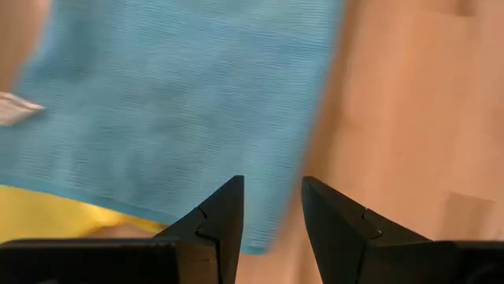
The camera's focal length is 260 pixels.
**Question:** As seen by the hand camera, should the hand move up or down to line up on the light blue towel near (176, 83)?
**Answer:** Up

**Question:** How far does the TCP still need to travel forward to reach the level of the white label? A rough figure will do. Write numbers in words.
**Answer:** Eight centimetres

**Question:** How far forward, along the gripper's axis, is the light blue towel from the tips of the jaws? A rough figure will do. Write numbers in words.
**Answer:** Nine centimetres

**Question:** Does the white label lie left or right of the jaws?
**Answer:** Left

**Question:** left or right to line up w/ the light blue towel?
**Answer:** Left

